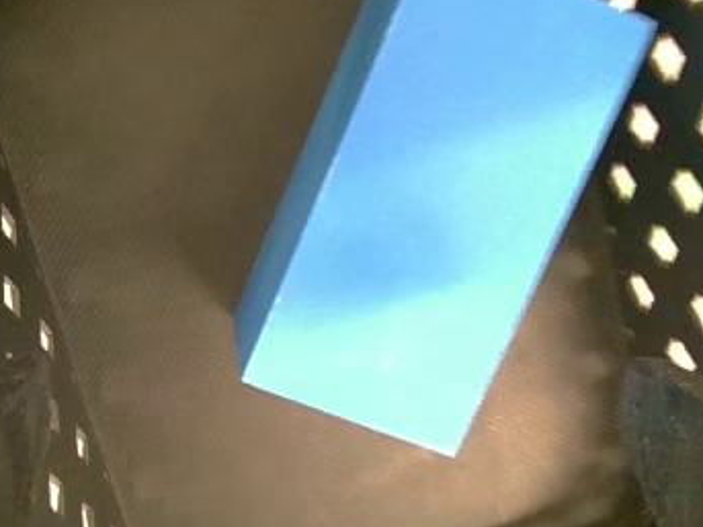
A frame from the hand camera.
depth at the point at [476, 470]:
8 inches.
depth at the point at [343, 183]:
5 inches.
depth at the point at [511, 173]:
5 inches.
